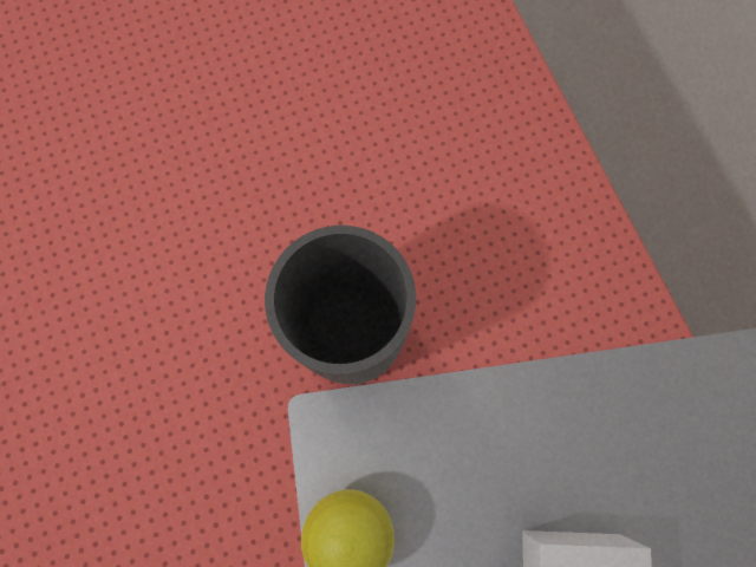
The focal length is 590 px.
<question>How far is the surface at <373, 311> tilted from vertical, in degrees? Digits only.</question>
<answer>90</answer>
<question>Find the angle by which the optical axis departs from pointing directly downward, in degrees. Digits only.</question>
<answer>13</answer>
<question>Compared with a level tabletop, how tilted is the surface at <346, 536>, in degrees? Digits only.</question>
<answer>12</answer>
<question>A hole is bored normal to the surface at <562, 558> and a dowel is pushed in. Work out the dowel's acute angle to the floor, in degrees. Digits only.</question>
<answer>90</answer>
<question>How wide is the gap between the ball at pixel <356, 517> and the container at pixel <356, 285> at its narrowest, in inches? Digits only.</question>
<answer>2.6</answer>
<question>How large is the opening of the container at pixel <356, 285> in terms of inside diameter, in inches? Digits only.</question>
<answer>2.6</answer>
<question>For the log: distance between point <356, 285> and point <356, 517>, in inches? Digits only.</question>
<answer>5.9</answer>
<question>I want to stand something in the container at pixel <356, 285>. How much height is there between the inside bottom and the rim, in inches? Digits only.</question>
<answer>4.9</answer>
